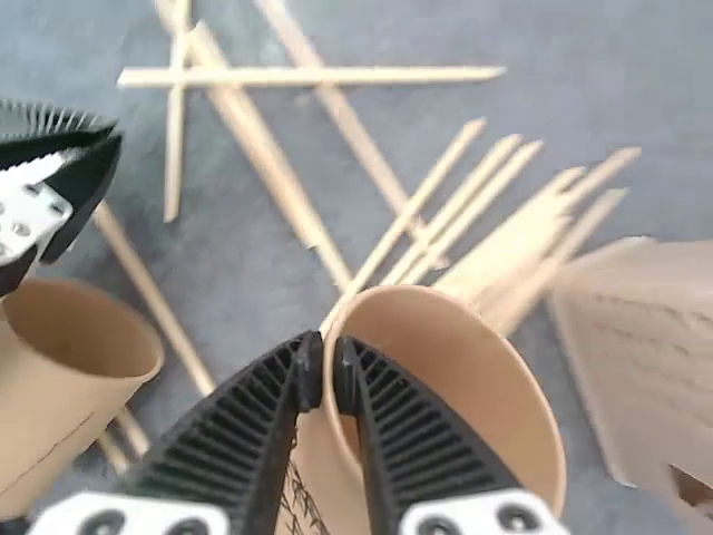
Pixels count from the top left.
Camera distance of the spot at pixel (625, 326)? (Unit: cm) It's 23.1 cm away.
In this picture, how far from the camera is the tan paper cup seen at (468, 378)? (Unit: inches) Depth: 7.5 in.
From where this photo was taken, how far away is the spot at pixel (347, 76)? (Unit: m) The spot at pixel (347, 76) sits about 0.268 m away.
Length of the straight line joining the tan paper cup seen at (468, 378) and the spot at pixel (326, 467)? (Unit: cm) Around 7.9 cm, point to point.
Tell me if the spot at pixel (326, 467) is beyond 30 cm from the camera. No
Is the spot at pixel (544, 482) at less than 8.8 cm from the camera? No
